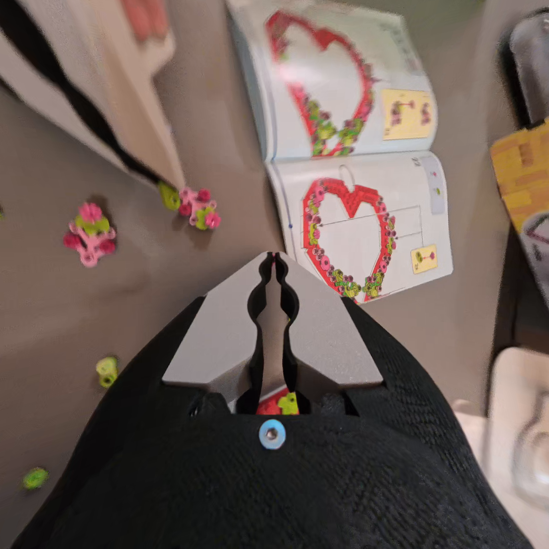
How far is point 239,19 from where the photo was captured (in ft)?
0.502

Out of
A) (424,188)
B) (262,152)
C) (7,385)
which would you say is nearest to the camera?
(7,385)

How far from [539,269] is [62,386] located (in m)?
0.451

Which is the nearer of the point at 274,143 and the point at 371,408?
the point at 371,408

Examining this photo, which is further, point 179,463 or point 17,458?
point 17,458

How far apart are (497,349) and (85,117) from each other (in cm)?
38.0

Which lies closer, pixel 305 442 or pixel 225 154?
pixel 305 442

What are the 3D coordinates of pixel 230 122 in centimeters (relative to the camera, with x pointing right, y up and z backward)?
(-3.1, 10.7, -16.2)

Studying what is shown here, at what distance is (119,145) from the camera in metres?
0.101

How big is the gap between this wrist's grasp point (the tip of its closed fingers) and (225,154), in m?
0.078

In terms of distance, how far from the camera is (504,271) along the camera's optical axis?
25.7 centimetres

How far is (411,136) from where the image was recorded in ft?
0.674

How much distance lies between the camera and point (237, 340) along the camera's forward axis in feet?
0.253

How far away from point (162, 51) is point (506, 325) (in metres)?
0.375

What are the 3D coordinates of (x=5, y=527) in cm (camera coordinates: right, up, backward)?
(-13.5, -12.7, -11.6)

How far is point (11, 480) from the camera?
117 millimetres

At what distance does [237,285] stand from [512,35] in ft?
1.386

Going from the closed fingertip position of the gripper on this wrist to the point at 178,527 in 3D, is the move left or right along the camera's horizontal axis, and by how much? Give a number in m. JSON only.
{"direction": "left", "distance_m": 0.016}

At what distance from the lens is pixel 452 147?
0.237 m

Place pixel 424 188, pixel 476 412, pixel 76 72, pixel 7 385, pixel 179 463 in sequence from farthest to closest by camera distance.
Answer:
pixel 476 412, pixel 424 188, pixel 7 385, pixel 76 72, pixel 179 463

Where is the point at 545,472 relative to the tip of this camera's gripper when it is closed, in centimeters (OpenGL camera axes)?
(28.6, -22.2, -8.9)

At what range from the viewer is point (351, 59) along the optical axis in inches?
7.04

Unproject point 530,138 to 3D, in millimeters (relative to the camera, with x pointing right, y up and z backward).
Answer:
(250, 133, -225)

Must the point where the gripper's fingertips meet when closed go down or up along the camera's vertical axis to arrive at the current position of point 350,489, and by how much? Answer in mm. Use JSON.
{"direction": "down", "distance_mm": 53}

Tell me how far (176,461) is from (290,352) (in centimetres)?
3.9

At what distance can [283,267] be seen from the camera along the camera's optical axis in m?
0.120

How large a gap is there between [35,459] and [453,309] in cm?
32.7
